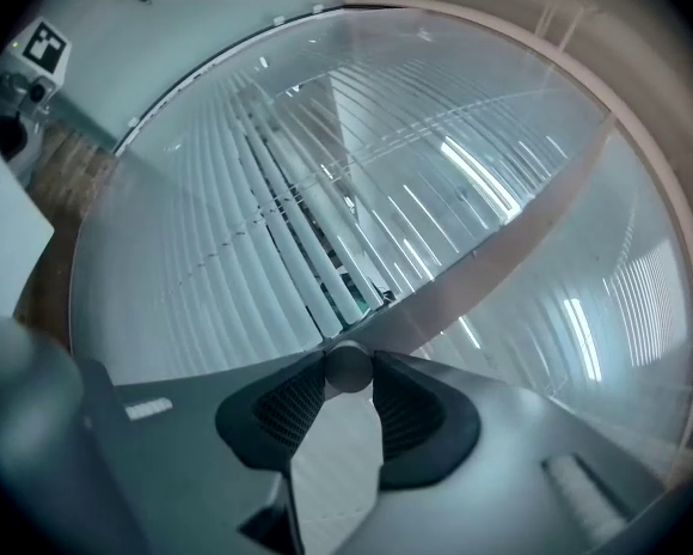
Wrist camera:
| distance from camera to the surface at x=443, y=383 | 0.063 m. |
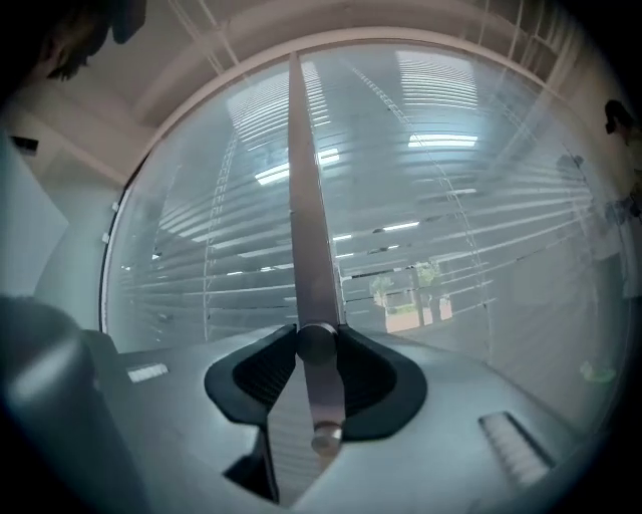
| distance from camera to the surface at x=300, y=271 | 0.117 m. |
